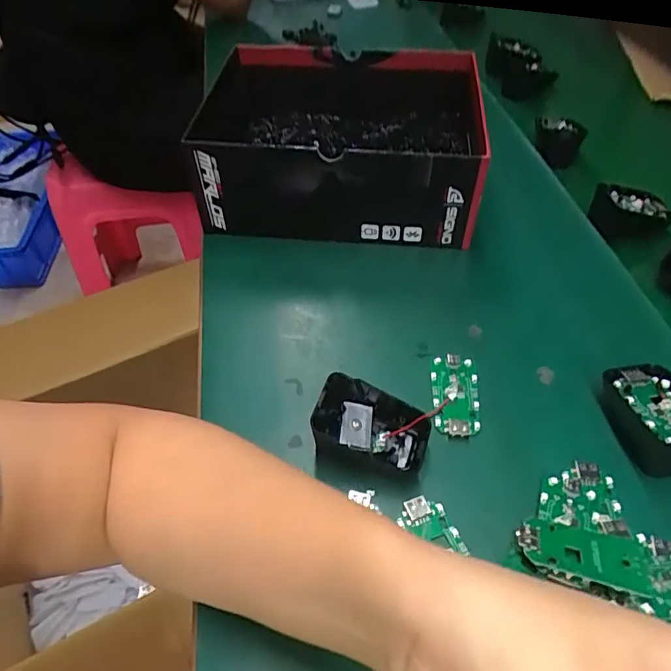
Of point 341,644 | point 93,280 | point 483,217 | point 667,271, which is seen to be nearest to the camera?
point 341,644

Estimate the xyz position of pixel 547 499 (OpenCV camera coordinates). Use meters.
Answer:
(0.123, 0.095, 0.295)

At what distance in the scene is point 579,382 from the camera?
356 millimetres

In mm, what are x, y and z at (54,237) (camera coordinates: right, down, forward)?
(-795, -278, 1441)

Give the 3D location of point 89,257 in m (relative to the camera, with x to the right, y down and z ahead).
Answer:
(-0.562, -0.178, 1.164)

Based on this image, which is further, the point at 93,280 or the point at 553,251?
the point at 93,280

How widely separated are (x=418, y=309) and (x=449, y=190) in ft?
0.325

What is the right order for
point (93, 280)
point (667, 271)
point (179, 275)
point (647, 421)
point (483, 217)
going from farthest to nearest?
point (93, 280)
point (179, 275)
point (483, 217)
point (667, 271)
point (647, 421)

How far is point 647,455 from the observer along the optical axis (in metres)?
0.298

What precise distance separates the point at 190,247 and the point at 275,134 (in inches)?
23.51

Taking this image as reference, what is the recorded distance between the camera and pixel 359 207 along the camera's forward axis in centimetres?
42.3

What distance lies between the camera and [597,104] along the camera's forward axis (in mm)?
1180

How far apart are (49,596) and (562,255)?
879 mm

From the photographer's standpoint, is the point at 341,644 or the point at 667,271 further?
the point at 667,271

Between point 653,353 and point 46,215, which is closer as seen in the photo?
point 653,353

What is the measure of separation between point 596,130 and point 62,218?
1.239 meters

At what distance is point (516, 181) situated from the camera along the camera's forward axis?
51.1cm

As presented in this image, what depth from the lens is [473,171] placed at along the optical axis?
39.4 cm

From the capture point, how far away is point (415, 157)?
38.5 cm

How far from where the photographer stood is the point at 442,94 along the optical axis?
537mm

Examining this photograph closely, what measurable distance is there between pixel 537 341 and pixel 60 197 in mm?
971

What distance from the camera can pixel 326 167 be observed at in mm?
397

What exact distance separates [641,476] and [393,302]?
202mm
